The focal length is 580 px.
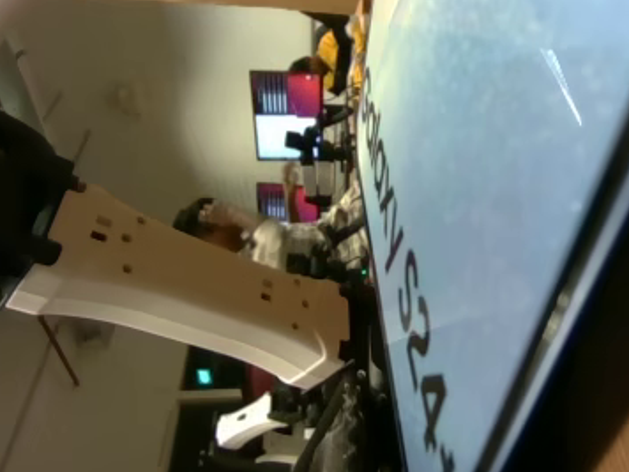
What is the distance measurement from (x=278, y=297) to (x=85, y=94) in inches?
151.57

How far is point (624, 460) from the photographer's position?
0.293m

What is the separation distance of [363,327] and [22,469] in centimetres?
359.3

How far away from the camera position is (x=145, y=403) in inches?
157.73

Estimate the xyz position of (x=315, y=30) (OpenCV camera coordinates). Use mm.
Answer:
(12, -1254, 3476)

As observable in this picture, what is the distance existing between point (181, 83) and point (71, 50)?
65.6 cm

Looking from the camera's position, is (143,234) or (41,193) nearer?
(41,193)

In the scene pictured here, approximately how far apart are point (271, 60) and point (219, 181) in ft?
2.979

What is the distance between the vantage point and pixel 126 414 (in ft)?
12.882

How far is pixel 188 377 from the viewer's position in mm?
4196

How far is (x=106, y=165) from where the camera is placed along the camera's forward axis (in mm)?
4064

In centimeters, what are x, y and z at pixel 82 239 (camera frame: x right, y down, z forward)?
(-12.1, 0.1, 32.6)

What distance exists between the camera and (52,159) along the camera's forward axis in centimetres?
33.0

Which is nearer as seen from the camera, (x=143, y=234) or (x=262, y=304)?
(x=143, y=234)

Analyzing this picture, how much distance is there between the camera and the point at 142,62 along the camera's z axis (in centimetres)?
371.0

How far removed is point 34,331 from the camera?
3.855 meters

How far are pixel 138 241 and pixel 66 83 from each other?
3.857m

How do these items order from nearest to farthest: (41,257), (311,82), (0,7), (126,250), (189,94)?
(0,7)
(41,257)
(126,250)
(311,82)
(189,94)

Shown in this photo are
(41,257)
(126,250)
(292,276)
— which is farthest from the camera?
(292,276)

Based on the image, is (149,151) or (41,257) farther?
(149,151)

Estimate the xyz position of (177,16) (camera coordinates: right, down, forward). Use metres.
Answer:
(-0.806, -1.316, 3.523)

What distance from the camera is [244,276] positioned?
0.376 metres

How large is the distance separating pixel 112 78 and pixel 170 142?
0.517m
